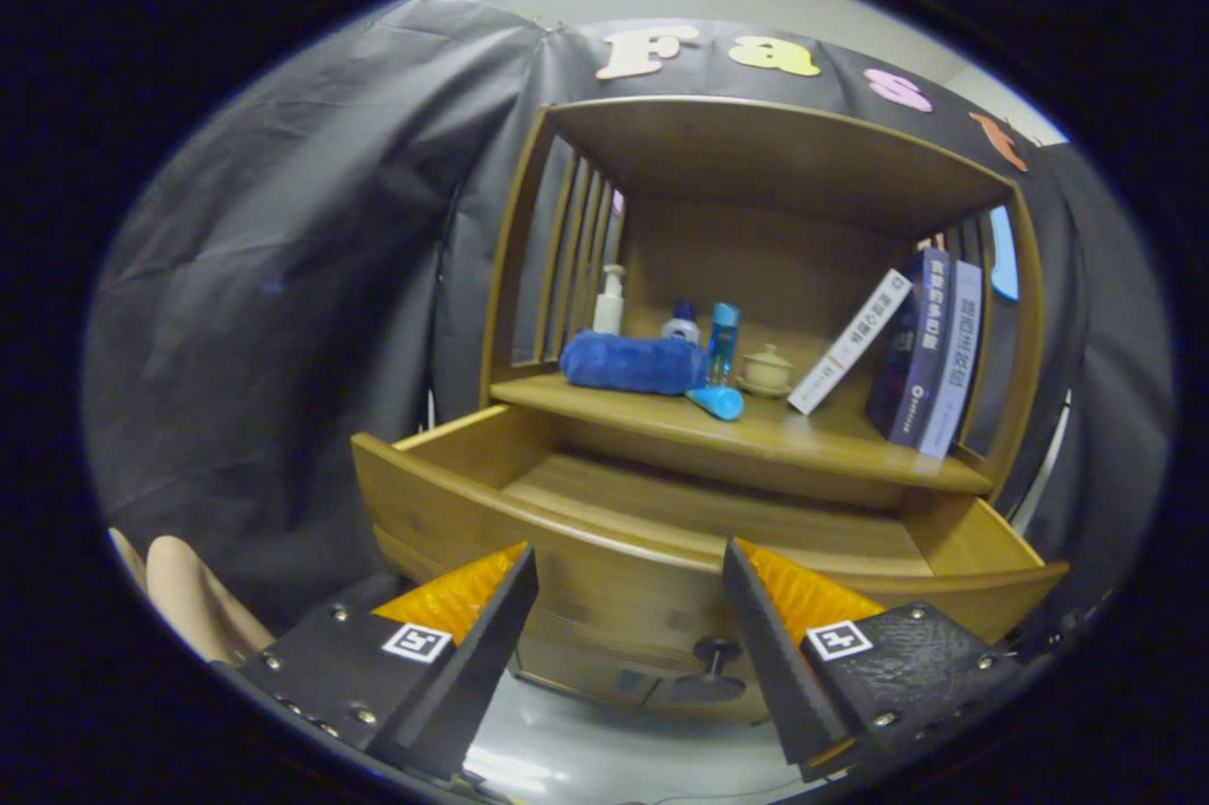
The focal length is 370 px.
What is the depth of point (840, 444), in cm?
33.2
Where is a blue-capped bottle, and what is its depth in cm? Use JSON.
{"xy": [727, 316], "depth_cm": 51.9}
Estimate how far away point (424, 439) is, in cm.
26.8
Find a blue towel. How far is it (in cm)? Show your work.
Position in the image: (656, 367)
Edges: (561, 356), (706, 370)
Apparent size = sqrt((706 - 561)**2 + (370 - 356)**2) = 146 px
Actual size ~ 16.7 cm
Depth = focal length * actual size / apparent size = 370 * 16.7 / 146 = 42.3 cm
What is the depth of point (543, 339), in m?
0.443
